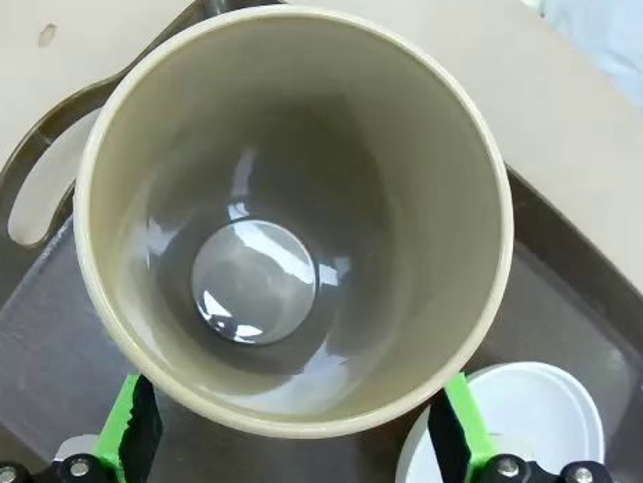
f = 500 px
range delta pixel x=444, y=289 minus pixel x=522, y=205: -14.9 cm.
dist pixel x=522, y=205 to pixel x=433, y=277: 16.8 cm.
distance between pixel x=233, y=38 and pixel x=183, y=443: 19.8 cm.
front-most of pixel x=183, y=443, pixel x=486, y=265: Pixel x=486, y=265.
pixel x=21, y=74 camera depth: 24.4 cm.
